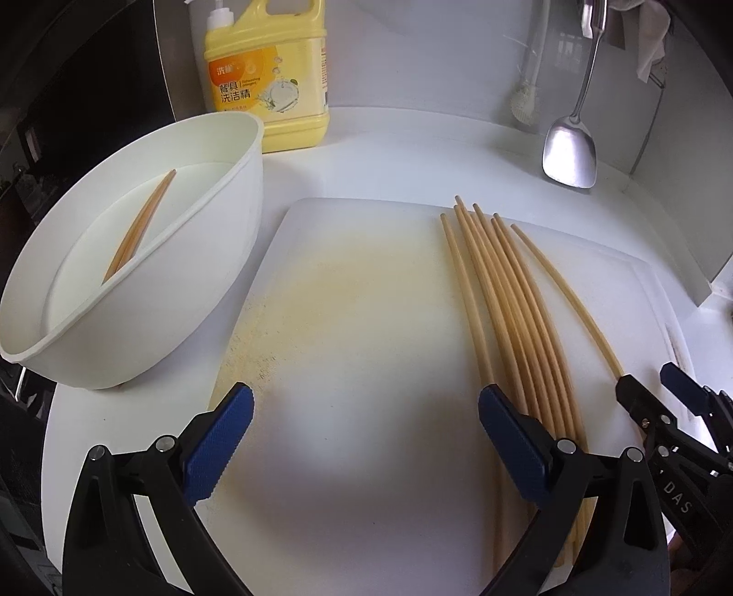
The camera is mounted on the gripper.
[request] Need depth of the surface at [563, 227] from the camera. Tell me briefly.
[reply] Maybe 230 mm.
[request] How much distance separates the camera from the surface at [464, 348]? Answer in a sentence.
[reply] It's 140 mm away.
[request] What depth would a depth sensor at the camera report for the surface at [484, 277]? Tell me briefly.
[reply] Somewhere near 161 mm.
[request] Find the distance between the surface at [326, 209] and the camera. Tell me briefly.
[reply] Roughly 206 mm.
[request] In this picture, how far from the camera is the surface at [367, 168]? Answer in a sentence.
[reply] Its depth is about 269 mm.
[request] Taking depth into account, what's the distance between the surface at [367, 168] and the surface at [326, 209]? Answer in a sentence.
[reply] It comes to 98 mm.
